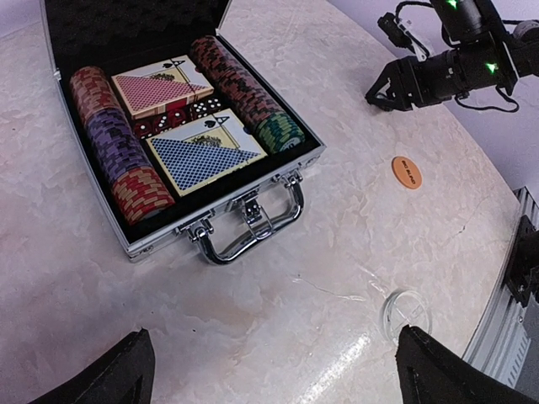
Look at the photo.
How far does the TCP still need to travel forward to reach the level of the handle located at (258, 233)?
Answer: About 14.5 centimetres.
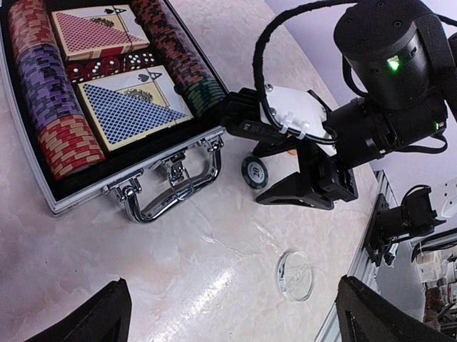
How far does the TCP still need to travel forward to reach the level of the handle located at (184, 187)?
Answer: About 12.4 centimetres.
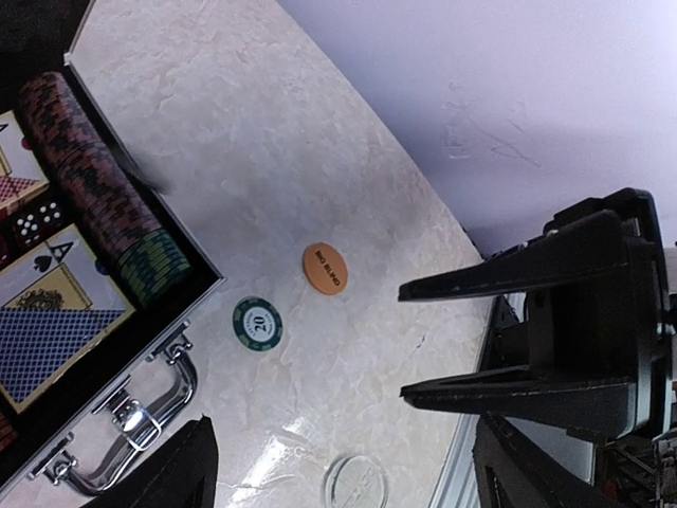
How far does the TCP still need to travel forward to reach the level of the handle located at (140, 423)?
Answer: About 5.2 centimetres.
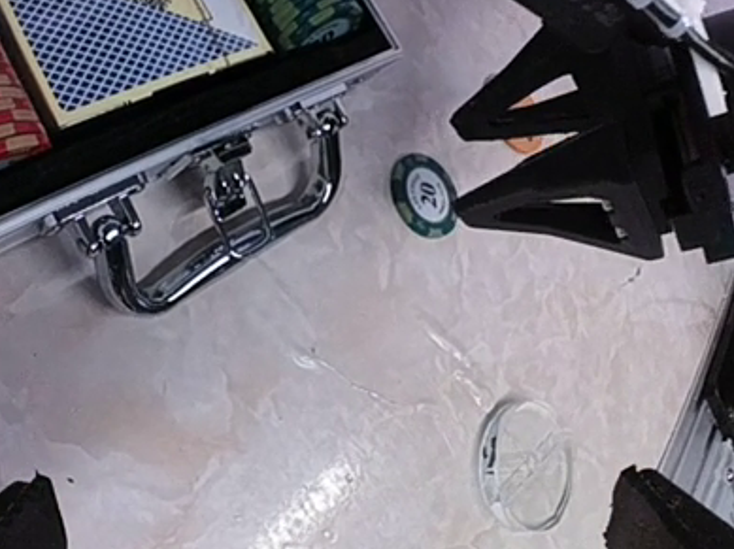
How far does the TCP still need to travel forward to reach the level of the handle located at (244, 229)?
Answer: About 13.3 centimetres.
